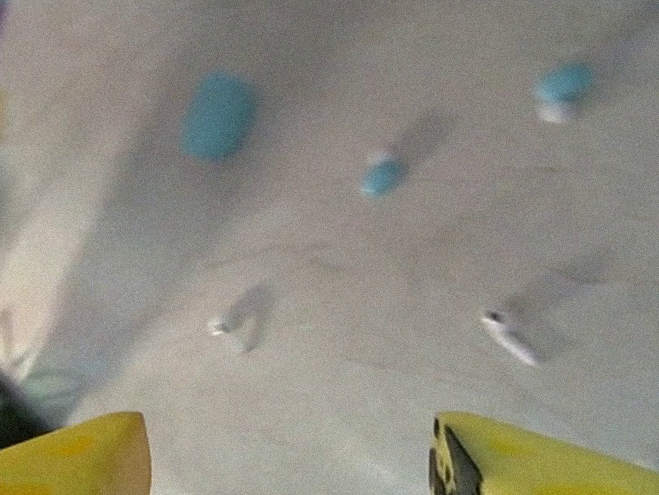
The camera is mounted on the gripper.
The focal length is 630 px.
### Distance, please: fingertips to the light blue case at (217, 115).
33.0 cm.

